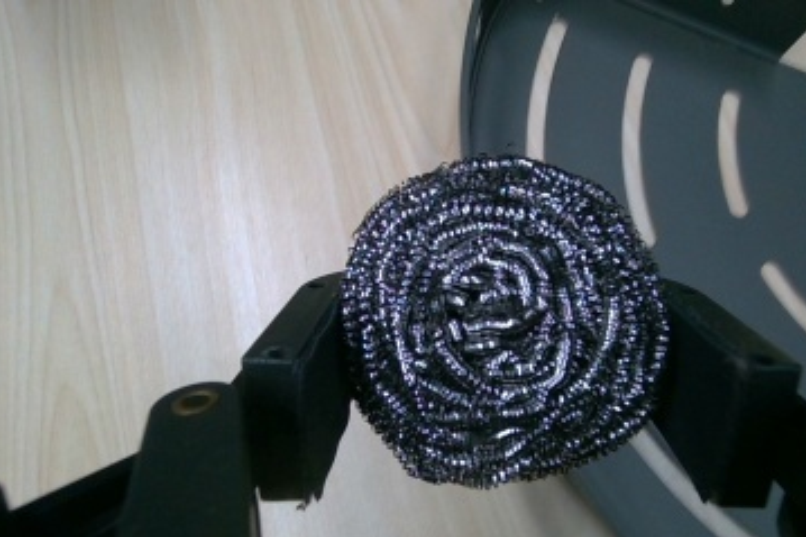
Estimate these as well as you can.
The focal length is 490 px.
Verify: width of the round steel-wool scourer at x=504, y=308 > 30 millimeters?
Yep
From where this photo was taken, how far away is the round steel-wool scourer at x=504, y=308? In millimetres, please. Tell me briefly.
The round steel-wool scourer at x=504, y=308 sits about 66 millimeters away.
